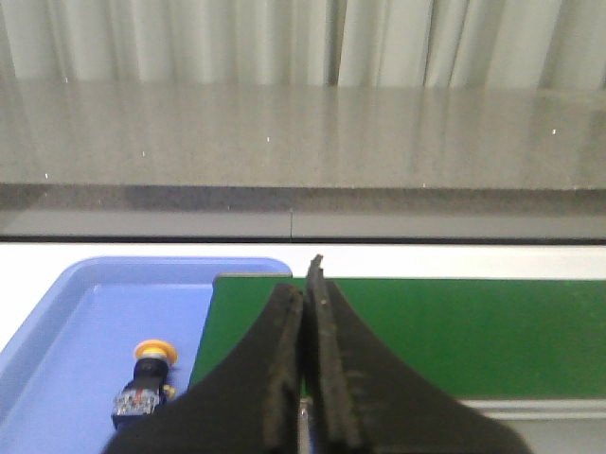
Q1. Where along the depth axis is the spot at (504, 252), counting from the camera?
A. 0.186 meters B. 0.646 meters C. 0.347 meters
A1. B

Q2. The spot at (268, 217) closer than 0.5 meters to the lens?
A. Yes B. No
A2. B

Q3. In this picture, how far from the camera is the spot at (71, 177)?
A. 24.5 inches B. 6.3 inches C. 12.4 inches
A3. A

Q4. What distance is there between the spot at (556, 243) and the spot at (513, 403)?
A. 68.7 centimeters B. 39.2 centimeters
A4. B

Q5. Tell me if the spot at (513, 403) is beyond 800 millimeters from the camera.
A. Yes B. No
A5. B

